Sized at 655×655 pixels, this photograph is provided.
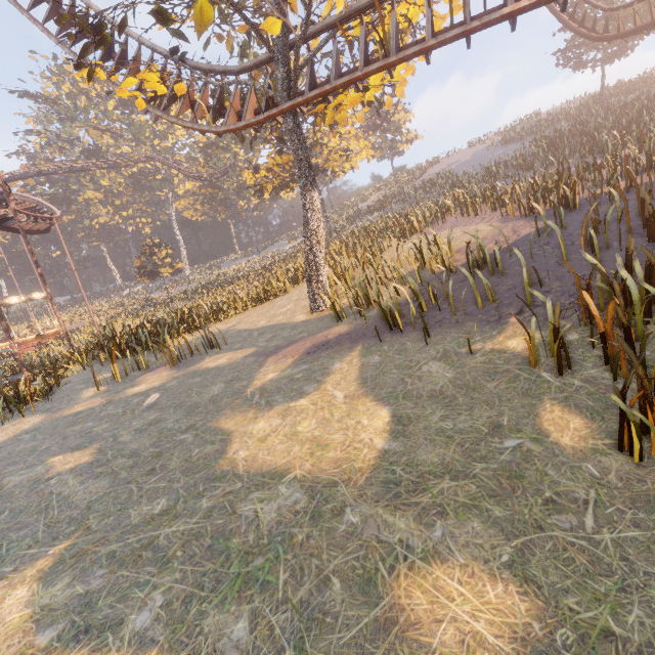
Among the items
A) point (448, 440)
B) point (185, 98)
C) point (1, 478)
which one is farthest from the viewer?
point (185, 98)

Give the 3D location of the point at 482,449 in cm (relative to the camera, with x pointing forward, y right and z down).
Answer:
(373, 176, 139)

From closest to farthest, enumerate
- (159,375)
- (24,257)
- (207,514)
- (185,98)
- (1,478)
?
(207,514), (1,478), (159,375), (185,98), (24,257)

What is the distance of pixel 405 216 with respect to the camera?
19719 millimetres

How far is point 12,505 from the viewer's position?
4.77m

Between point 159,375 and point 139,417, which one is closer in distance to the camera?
point 139,417

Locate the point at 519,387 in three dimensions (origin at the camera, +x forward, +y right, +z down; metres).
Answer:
(4.62, 2.71, 0.84)

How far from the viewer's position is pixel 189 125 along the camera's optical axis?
12.1m

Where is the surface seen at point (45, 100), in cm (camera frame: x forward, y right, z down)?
(5425, -4671, -3755)

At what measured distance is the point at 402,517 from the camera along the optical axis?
311 cm

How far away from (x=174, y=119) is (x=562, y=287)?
46.2 ft

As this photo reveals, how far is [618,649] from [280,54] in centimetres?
1302

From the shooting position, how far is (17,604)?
3.10 m

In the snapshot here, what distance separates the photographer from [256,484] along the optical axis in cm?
402

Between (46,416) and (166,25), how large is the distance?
31.9 ft

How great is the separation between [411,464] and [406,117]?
5555 centimetres

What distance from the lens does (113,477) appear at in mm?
4887

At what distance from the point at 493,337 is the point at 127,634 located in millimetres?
6185

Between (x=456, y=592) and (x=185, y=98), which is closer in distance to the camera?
(x=456, y=592)

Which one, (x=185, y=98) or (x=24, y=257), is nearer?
(x=185, y=98)

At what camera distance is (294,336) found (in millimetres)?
10250

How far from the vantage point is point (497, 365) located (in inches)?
207

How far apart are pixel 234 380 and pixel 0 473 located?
443 cm
